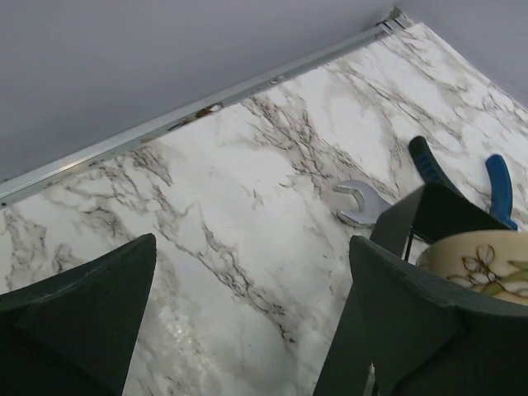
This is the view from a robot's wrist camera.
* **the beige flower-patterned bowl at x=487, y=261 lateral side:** right
